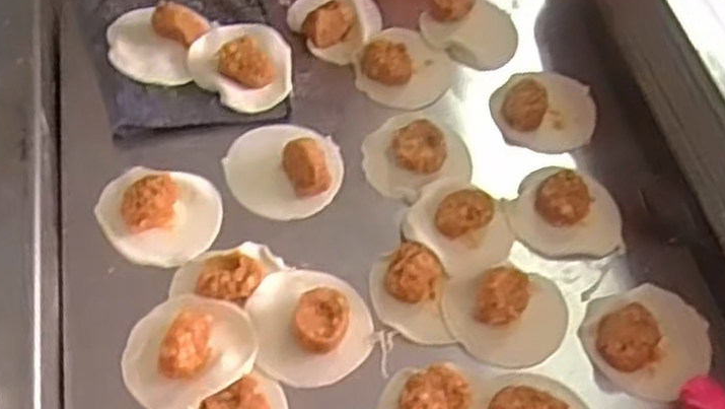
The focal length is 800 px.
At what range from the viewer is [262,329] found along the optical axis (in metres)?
0.508

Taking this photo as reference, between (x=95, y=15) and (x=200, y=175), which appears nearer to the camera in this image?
(x=200, y=175)

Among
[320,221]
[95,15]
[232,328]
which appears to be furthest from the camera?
[95,15]

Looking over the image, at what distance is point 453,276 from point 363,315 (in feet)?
0.226

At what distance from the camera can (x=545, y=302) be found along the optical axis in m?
0.557

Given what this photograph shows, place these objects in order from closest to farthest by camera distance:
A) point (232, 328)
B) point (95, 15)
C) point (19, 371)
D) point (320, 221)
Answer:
1. point (19, 371)
2. point (232, 328)
3. point (320, 221)
4. point (95, 15)

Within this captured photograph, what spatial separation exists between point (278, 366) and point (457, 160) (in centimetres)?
21.8

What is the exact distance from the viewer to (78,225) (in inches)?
21.43

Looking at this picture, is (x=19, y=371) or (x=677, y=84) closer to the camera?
(x=19, y=371)

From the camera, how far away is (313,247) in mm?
564

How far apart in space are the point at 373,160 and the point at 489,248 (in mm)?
109

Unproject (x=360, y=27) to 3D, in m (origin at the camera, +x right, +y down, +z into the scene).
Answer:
(-0.002, -0.146, 0.670)

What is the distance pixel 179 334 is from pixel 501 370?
8.16 inches

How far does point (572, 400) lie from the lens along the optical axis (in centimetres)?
50.9

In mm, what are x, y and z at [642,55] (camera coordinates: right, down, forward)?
(218, -116, 647)

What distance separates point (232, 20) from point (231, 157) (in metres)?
0.130

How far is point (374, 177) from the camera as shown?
59.8 centimetres

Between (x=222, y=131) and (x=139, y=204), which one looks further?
(x=222, y=131)

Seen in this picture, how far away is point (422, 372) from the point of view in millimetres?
497

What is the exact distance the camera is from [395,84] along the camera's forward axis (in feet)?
2.126

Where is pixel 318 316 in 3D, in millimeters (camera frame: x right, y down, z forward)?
(-28, 71, 505)

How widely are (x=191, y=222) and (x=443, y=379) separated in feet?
0.670

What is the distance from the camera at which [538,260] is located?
57.3cm
